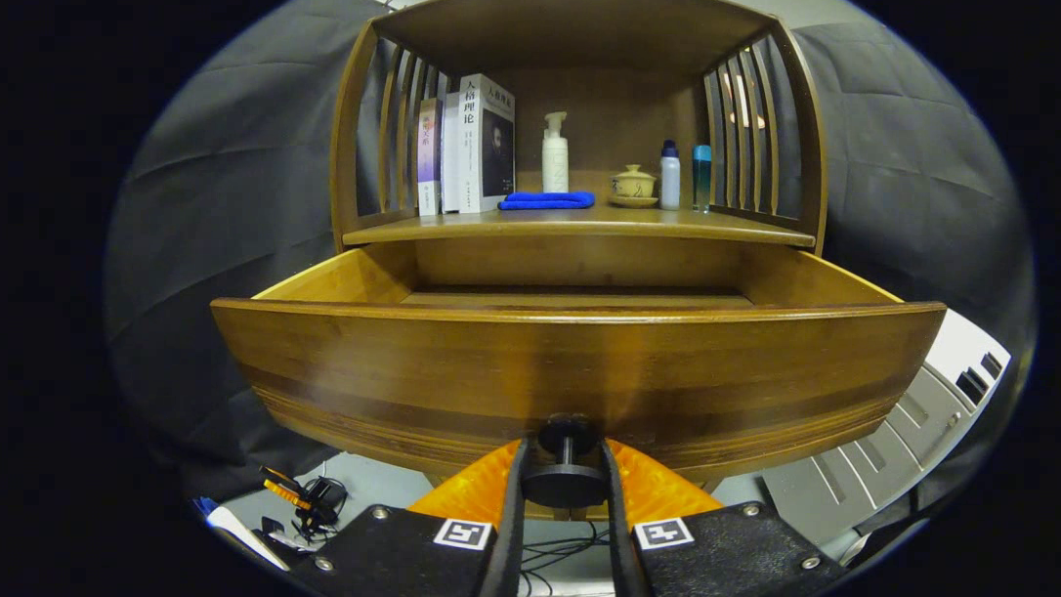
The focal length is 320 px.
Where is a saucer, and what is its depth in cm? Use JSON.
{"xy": [635, 203], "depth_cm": 48.2}
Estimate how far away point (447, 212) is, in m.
0.47
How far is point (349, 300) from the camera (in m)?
0.29
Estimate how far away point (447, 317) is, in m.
0.13
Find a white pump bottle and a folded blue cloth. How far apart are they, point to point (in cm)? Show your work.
White pump bottle: pixel (555, 154), depth ≈ 46.8 cm
Folded blue cloth: pixel (547, 200), depth ≈ 46.1 cm
Offset in the image plane ≈ 10.0 cm
Depth offset = 46.8 − 46.1 = 0.7 cm
Total distance = √(offset in the image plane² + depth offset²) = √(10.0² + 0.7²) = 10.0 cm
